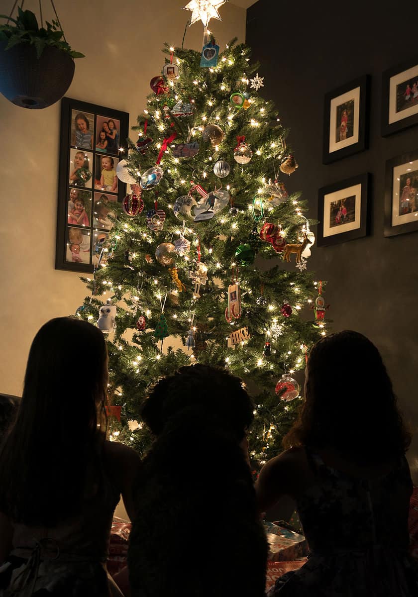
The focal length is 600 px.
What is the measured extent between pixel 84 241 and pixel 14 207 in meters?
0.55

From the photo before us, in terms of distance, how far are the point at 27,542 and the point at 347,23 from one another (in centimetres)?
394

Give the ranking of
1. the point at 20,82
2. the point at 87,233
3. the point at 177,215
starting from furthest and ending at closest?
the point at 87,233
the point at 177,215
the point at 20,82

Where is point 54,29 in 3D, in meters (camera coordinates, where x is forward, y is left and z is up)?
(2.90, 0.74, 1.30)

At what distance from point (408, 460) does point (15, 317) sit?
271 cm

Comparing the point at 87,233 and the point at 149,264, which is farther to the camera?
the point at 87,233

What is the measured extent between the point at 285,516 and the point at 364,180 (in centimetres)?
233

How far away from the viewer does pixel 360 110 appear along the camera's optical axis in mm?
3904

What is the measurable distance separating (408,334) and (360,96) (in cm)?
159

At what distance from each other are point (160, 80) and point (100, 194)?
1.28 meters

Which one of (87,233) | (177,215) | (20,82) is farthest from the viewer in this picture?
(87,233)

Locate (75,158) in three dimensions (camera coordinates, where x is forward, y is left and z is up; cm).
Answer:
(448, 100, 104)

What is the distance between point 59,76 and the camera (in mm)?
2812

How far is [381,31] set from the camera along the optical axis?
384 cm

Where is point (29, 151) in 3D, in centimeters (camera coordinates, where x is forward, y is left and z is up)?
(429, 129, 105)

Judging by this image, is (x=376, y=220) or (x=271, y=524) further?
(x=376, y=220)

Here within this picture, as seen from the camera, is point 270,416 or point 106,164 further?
point 106,164

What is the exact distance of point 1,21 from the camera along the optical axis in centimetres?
407

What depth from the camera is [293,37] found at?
15.3 ft

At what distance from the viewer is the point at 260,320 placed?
10.6 feet

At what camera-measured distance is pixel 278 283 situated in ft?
10.7

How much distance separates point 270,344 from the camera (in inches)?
128

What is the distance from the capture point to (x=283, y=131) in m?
3.46
